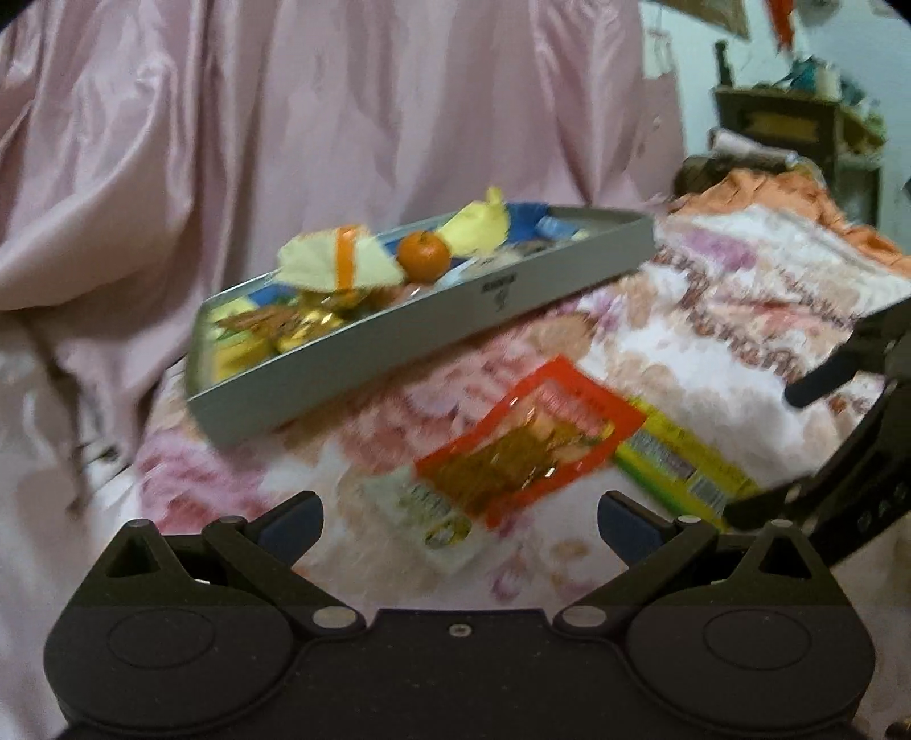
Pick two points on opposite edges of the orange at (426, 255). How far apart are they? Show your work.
True size: about 3.2 cm
Endpoints: (402, 268), (447, 246)
Apparent size = sqrt((447 - 402)^2 + (268 - 246)^2) = 50 px
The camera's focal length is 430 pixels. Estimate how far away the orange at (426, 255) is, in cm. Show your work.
Distance from the camera = focal length * true size / apparent size = 430 * 3.2 / 50 = 27.5 cm
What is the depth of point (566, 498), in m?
0.228
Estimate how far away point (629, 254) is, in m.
0.288
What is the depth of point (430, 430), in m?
0.259
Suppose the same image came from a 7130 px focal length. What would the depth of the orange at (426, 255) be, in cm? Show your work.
Distance from the camera = focal length * true size / apparent size = 7130 * 3.2 / 50 = 456.3 cm
